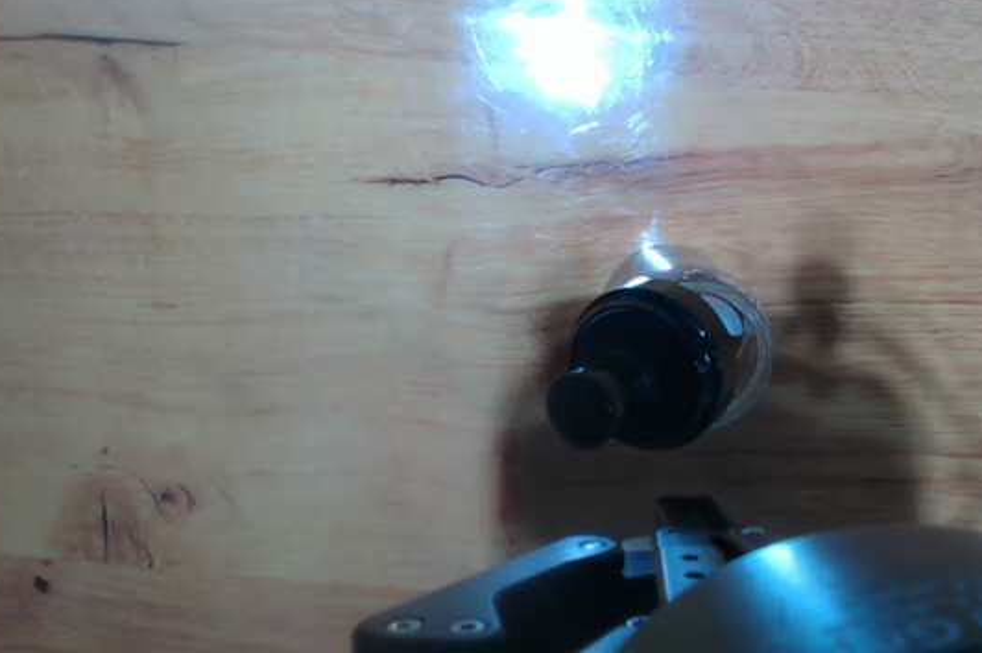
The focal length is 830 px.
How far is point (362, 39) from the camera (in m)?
0.399
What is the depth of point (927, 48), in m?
0.393
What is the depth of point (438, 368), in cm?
43.0
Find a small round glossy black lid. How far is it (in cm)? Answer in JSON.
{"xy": [643, 388], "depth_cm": 29.3}
